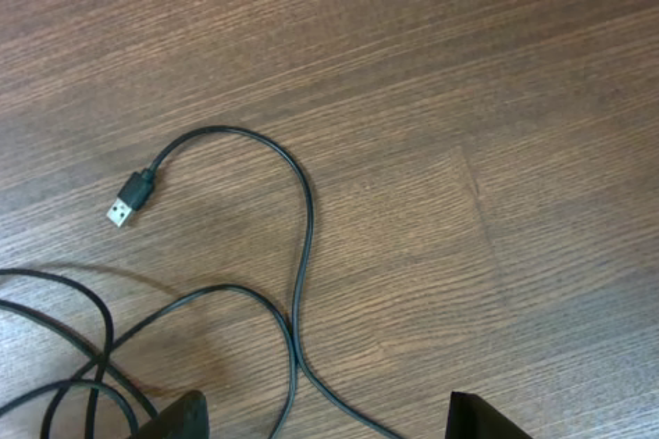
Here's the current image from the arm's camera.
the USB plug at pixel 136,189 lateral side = Left
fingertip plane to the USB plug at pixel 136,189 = 16.0 centimeters
